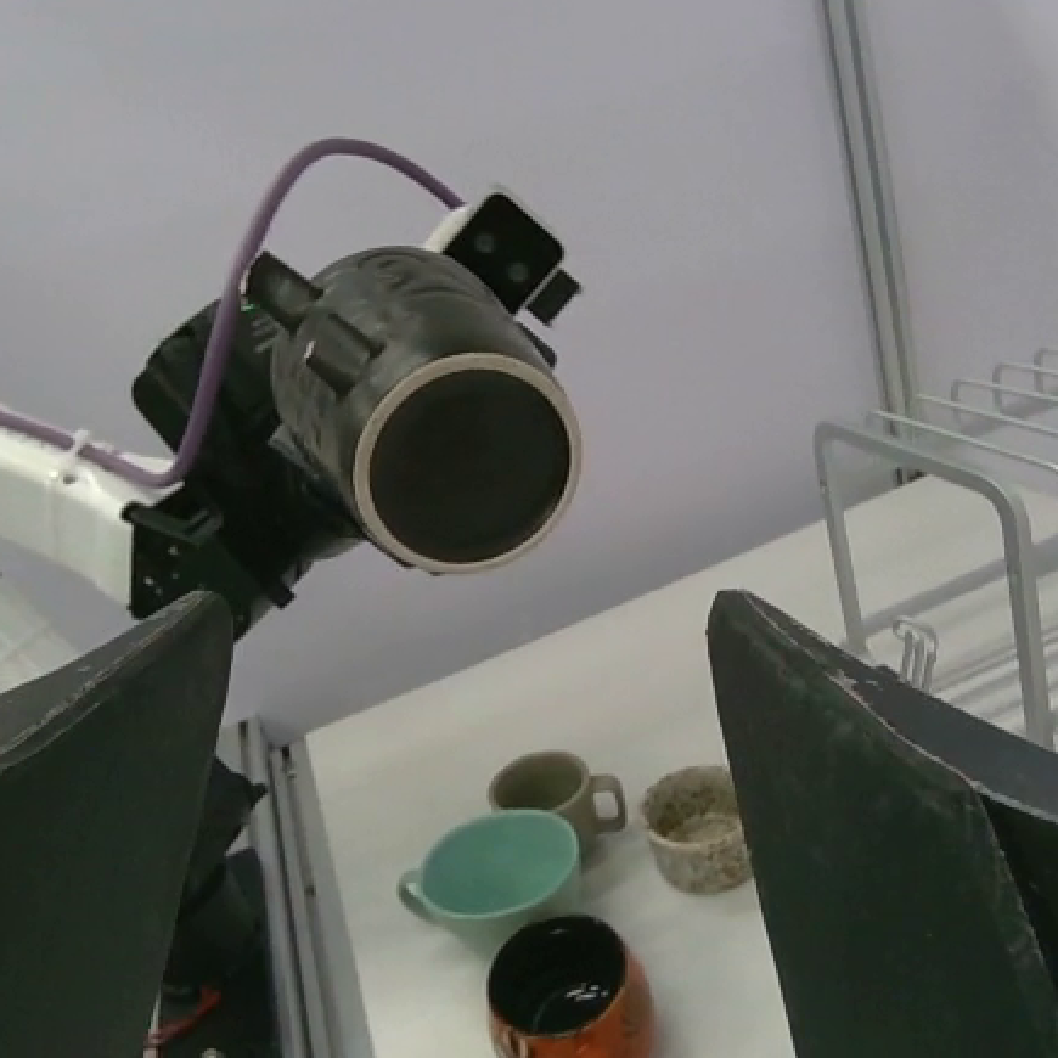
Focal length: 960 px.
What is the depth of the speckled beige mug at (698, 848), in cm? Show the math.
Actual size ~ 7.6 cm
Edge pixels: (681, 769), (708, 892)
Size in the image = sqrt((708 - 681)**2 + (892 - 769)**2) = 126 px
Distance = focal length * actual size / size in the image = 960 * 7.6 / 126 = 57.9 cm
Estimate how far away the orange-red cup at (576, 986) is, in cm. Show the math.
Actual size ~ 7.9 cm
Edge pixels: (487, 986), (648, 986)
Size in the image = 648 - 487 = 161 px
Distance = focal length * actual size / size in the image = 960 * 7.9 / 161 = 47.1 cm
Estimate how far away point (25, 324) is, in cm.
75.2
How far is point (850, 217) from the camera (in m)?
0.936
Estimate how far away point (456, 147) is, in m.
0.813
